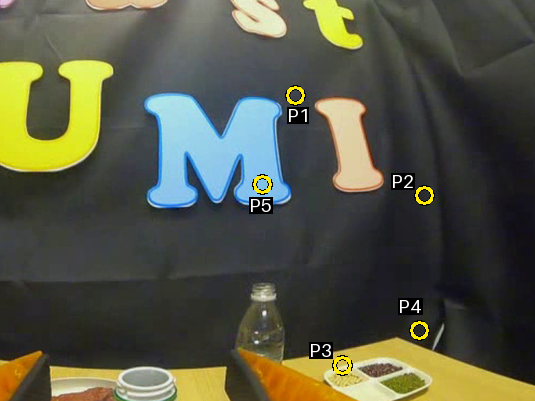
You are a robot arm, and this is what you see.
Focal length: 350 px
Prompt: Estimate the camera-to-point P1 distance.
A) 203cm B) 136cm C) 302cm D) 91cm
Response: D)

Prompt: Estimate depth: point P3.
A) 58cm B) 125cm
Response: A)

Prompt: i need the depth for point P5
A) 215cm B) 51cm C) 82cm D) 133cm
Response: C)

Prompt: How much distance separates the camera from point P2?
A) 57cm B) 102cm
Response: B)

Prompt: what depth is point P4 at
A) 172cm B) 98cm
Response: B)

